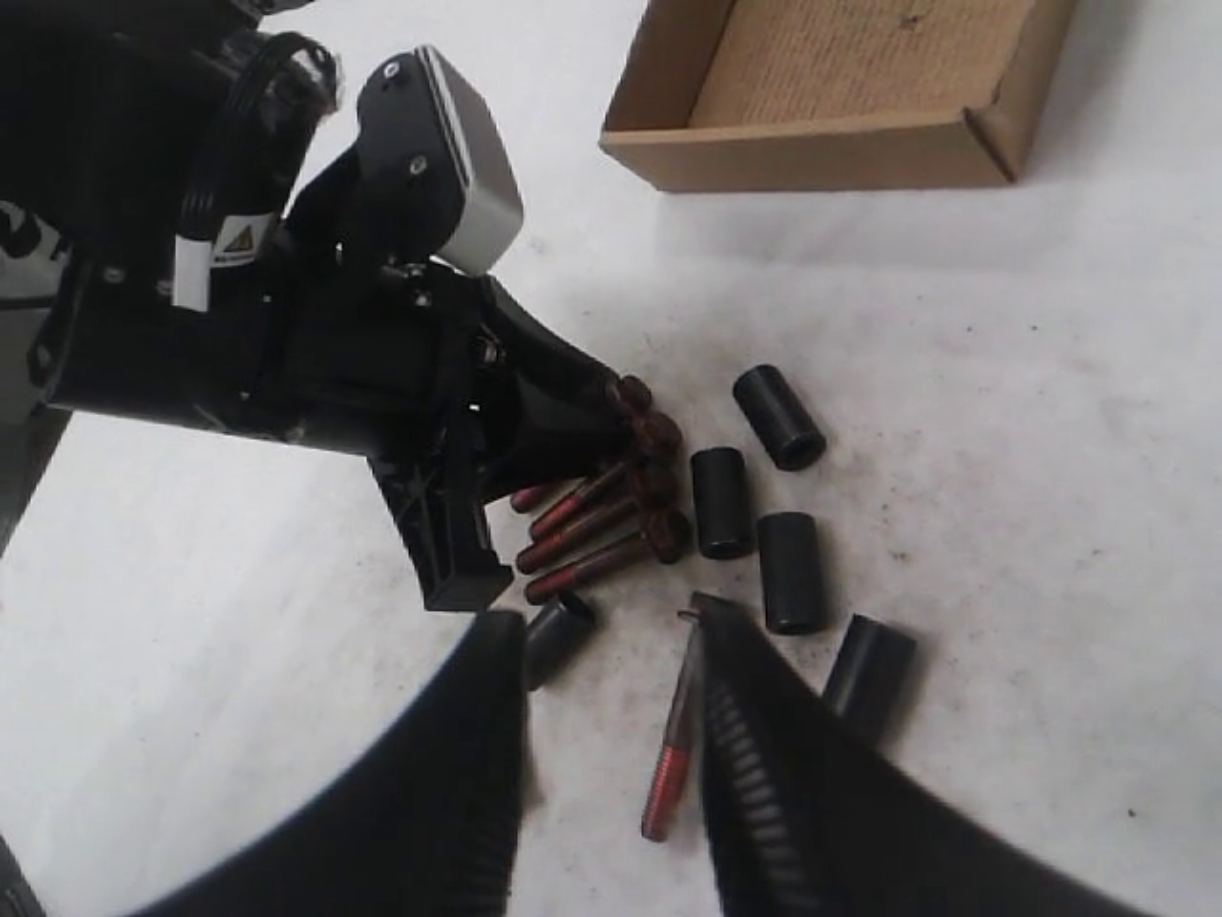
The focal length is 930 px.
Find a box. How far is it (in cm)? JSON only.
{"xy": [745, 94], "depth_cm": 38.0}
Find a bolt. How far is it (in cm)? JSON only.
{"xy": [663, 539], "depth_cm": 31.0}
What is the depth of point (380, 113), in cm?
25.5
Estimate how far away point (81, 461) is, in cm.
69.6
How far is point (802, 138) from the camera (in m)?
0.30
